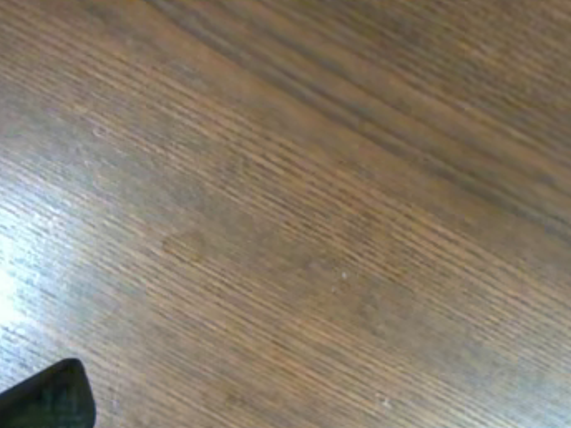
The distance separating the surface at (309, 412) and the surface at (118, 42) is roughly 0.131 metres.
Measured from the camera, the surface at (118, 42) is 0.168 metres away.
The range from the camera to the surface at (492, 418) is 0.168 metres.
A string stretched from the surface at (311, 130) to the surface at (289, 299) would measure 0.054 metres.
